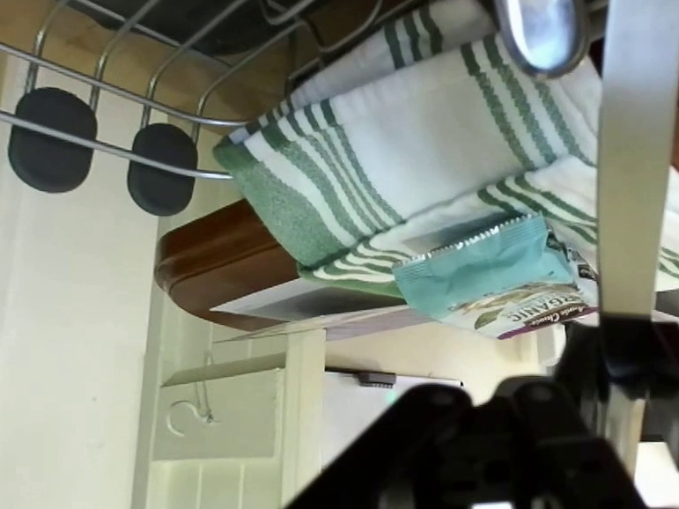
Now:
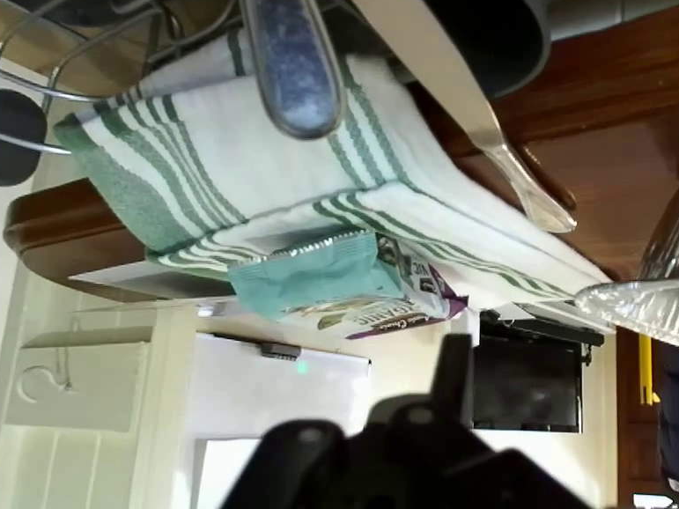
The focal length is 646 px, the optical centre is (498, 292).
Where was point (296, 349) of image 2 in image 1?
[391, 376]
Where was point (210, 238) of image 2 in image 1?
[366, 244]
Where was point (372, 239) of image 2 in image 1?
[540, 221]
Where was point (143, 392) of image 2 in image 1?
[283, 417]
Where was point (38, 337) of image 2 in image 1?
[175, 375]
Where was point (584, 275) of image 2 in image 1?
out of view
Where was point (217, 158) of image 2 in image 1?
[377, 157]
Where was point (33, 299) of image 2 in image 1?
[167, 340]
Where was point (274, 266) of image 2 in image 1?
[440, 262]
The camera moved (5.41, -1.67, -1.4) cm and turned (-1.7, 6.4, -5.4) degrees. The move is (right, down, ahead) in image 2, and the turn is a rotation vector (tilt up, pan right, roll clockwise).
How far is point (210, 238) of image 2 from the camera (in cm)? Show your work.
In image 1: (366, 244)
Lens distortion: small
Corrected for the turn = (366, 244) rotated by (1.7, -6.4, 5.4) degrees = (295, 207)
Disparity in x = 295 - 210 = 85 px
Pixels from centre = 295 - 498 = -203 px
Depth = (focal length * move right - pixels from centre * move ahead) / disparity = (646 * 5.41 - (-203) * (-1.4)) / 85 = (3494.86 - 284.2) / 85 = 3210.66 / 85 = 37.8 cm
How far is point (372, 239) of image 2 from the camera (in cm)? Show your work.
In image 1: (540, 221)
Lens distortion: small
Corrected for the turn = (540, 221) rotated by (1.7, -6.4, 5.4) degrees = (475, 203)
Disparity in x = 475 - 372 = 103 px
Pixels from centre = 475 - 498 = -23 px
Depth = (focal length * move right - pixels from centre * move ahead) / disparity = (646 * 5.41 - (-23) * (-1.4)) / 103 = (3494.86 - 32.2) / 103 = 3462.66 / 103 = 33.6 cm
